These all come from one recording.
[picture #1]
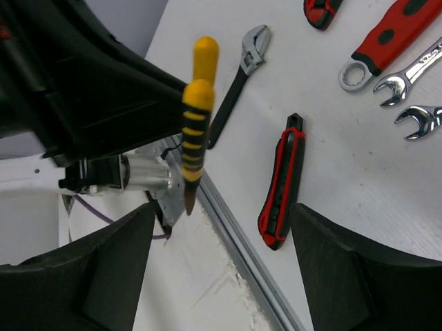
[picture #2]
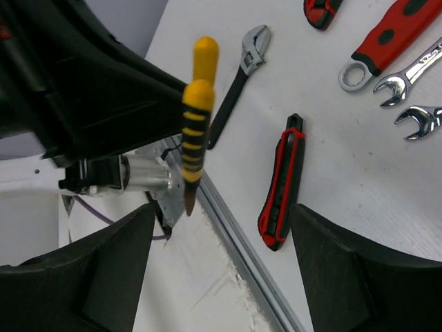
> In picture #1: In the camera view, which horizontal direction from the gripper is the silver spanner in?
right
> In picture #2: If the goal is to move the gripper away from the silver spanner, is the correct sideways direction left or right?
left
